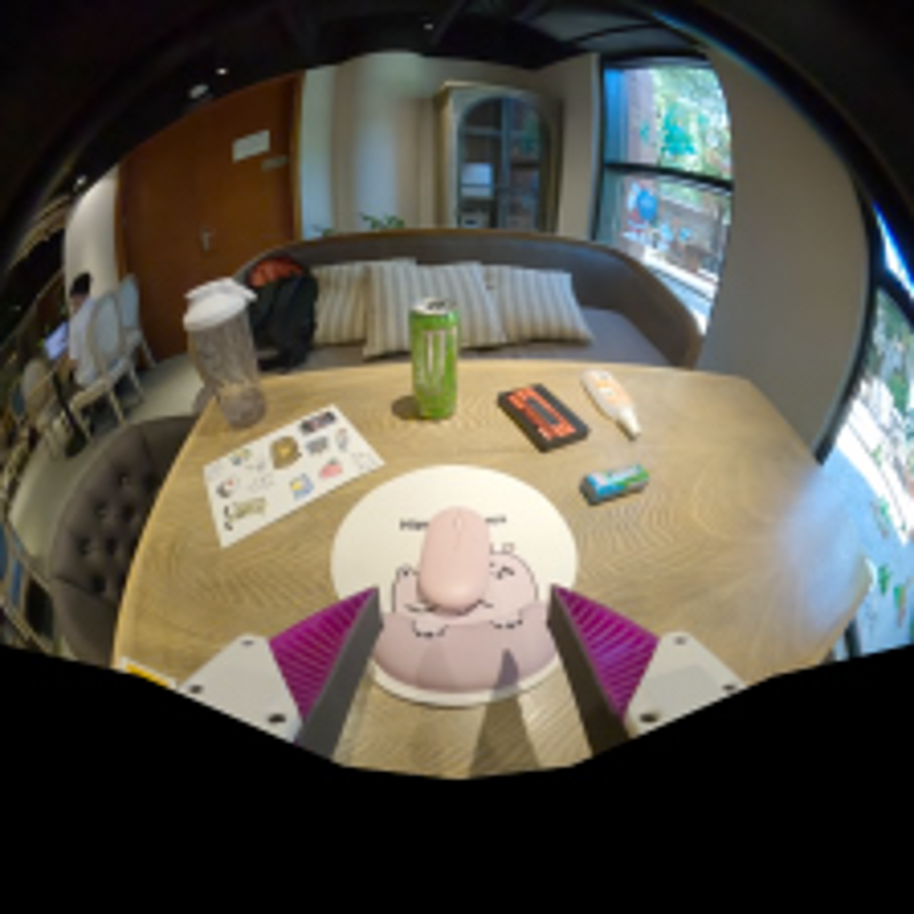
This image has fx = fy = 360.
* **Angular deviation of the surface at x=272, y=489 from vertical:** 89°
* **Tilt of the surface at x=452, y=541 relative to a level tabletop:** 4°
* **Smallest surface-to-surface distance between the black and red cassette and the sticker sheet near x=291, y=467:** 7 in
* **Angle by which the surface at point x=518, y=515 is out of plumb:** 89°
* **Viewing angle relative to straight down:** 46°
